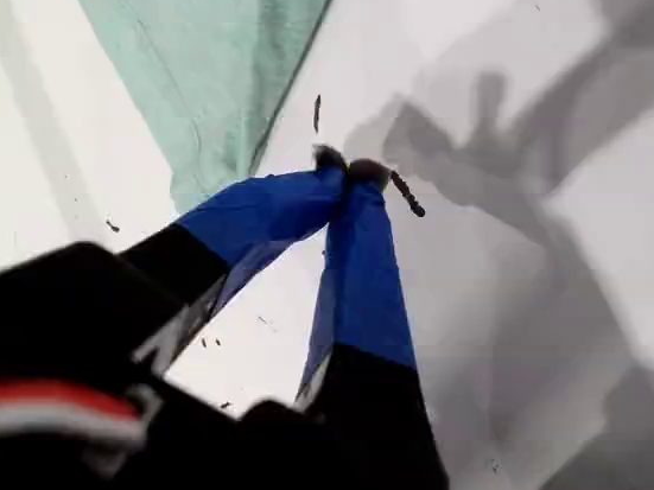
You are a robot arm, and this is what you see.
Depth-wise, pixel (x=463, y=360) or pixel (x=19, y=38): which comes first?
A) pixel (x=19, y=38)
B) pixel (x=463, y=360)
B
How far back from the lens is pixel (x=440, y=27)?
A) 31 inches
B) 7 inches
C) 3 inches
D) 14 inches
B
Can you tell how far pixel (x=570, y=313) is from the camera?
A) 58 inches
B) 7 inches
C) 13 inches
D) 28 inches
B
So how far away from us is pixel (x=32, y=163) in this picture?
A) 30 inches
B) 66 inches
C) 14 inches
C
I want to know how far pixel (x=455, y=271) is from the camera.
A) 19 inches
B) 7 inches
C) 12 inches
B
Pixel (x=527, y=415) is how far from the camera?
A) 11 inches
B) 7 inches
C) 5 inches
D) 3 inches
B
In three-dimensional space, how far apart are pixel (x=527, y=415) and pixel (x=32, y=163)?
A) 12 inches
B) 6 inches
A
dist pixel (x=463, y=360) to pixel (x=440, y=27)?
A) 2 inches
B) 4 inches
B
